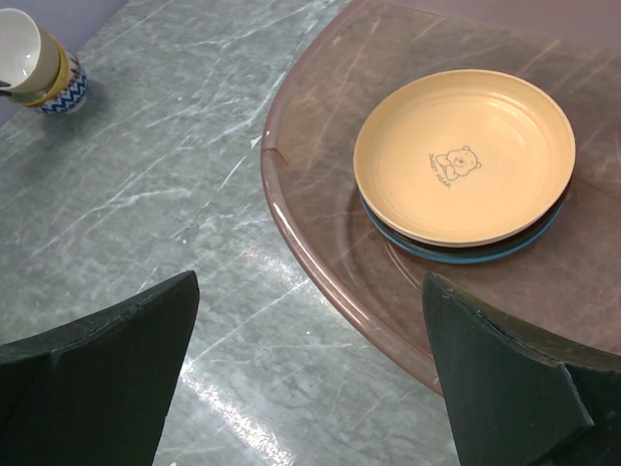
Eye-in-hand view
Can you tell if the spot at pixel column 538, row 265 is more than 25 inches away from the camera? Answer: no
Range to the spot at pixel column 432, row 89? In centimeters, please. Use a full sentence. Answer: The camera sees the spot at pixel column 432, row 89 at a depth of 41.6 centimeters.
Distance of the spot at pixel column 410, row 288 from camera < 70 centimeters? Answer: yes
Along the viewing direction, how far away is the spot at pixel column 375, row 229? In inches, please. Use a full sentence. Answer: The depth of the spot at pixel column 375, row 229 is 16.8 inches.
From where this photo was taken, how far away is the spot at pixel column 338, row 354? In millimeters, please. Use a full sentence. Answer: From the lens, the spot at pixel column 338, row 354 is about 381 millimeters away.
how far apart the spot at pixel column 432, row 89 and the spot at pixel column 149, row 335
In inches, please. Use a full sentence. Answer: The distance of the spot at pixel column 432, row 89 from the spot at pixel column 149, row 335 is about 15.6 inches.
